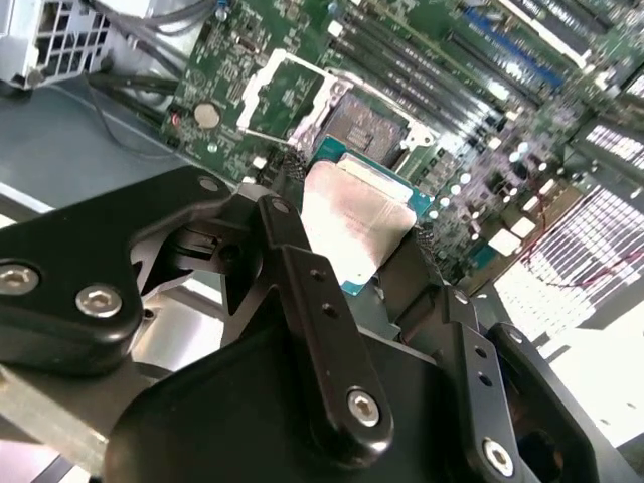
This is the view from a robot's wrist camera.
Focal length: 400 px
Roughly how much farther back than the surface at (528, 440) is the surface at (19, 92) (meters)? Around 0.181 m
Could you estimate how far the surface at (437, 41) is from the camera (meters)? Around 0.287 m
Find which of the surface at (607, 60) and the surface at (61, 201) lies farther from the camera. The surface at (607, 60)
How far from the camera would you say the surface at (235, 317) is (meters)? Around 0.101 m
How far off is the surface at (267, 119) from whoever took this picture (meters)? Around 0.323 m
